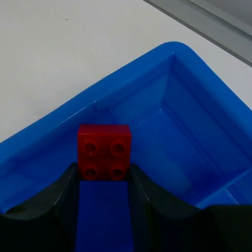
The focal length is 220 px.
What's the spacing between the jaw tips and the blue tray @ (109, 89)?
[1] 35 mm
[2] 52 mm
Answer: [2] 52 mm
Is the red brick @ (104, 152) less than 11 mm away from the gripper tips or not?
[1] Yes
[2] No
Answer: [2] No
